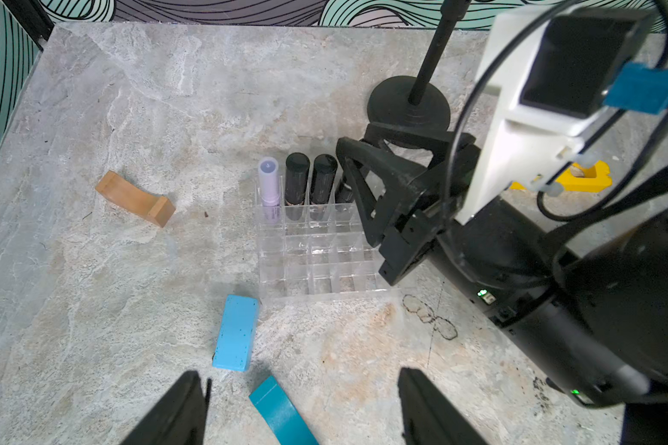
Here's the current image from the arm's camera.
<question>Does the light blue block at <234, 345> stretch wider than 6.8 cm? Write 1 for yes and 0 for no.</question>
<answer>0</answer>
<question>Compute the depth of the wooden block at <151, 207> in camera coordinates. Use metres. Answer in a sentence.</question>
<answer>The wooden block at <151, 207> appears at a camera distance of 0.312 m.</answer>
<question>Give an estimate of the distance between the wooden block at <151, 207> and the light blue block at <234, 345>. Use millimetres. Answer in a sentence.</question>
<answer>A straight line from the wooden block at <151, 207> to the light blue block at <234, 345> would be 168 mm long.</answer>
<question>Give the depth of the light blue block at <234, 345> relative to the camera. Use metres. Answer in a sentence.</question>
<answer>Relative to the camera, the light blue block at <234, 345> sits at a depth of 0.246 m.</answer>
